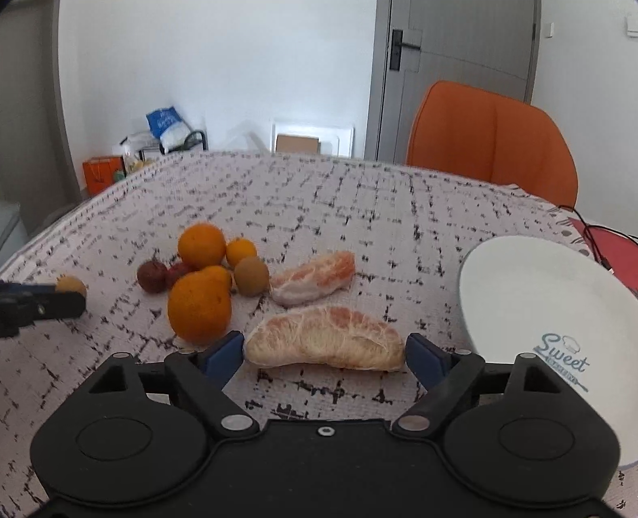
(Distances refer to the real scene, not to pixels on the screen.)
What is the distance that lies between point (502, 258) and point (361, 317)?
13.8 cm

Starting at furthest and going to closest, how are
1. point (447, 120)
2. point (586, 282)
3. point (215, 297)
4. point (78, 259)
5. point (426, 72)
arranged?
1. point (426, 72)
2. point (447, 120)
3. point (78, 259)
4. point (586, 282)
5. point (215, 297)

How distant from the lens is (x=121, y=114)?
1.71 metres

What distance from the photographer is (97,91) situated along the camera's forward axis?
1611mm

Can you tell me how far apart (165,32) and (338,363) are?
2179 mm

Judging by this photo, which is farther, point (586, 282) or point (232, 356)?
point (586, 282)

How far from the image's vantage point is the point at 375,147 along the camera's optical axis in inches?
61.46

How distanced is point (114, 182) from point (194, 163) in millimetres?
1993

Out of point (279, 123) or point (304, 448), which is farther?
point (279, 123)

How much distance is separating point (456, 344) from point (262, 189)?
26.7 centimetres

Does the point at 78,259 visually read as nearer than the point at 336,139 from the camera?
Yes

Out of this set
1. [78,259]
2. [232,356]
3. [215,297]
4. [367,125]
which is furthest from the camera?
[367,125]

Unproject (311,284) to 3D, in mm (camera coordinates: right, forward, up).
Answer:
(-5, 197, -16)

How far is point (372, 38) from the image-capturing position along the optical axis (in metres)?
1.23

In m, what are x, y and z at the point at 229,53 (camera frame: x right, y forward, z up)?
(-0.530, 1.406, 1.198)

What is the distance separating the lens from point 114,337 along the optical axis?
16.8 centimetres

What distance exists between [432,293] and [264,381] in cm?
13.7

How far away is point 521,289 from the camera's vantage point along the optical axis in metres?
0.20

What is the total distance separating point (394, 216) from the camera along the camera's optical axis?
0.979ft

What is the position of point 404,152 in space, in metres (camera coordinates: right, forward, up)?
(0.464, 1.536, 0.589)

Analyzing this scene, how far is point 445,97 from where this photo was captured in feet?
1.86

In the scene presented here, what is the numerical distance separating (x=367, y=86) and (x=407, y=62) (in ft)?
0.84

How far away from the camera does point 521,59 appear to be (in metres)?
1.05
